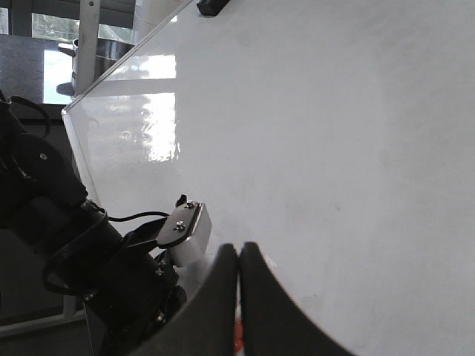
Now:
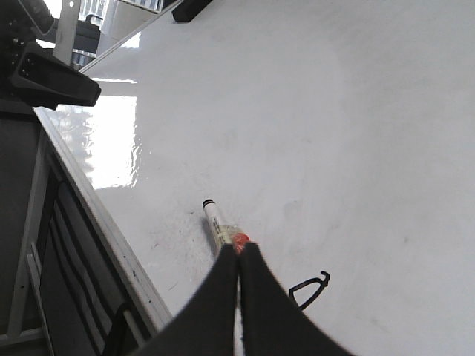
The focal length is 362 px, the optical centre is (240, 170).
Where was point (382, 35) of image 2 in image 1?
[444, 56]
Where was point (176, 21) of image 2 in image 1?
[202, 14]
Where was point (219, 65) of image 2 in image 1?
[242, 80]
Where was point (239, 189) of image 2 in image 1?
hidden
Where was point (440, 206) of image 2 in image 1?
out of view
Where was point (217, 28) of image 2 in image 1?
[243, 27]
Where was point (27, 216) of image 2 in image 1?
hidden
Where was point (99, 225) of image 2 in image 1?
hidden
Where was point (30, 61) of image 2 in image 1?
moved
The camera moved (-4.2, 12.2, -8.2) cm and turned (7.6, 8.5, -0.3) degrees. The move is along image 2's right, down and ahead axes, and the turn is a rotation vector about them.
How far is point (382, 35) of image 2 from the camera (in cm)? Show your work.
Match in image 1: (444, 56)
Lens distortion: small
With the camera's turn undone = (444, 56) rotated by (-7.6, -8.5, 0.3) degrees = (374, 114)
Shift in y = 114 − 35 = 79 px
Pixels from centre = 114 − 170 = -56 px
Depth = (focal length × move down − pixels from centre × move ahead) / shift = (362 × 12.2 − (-56) × (-8.2)) / 79 = (4416.4 − 459.2) / 79 = 3957.2 / 79 = 50.1 cm
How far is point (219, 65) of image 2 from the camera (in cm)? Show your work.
Match in image 1: (242, 80)
Lens distortion: small
With the camera's turn undone = (242, 80) rotated by (-7.6, -8.5, 0.3) degrees = (189, 129)
Shift in y = 129 − 65 = 64 px
Pixels from centre = 129 − 170 = -41 px
Depth = (focal length × move down − pixels from centre × move ahead) / shift = (362 × 12.2 − (-41) × (-8.2)) / 64 = (4416.4 − 336.2) / 64 = 4080.2 / 64 = 63.8 cm
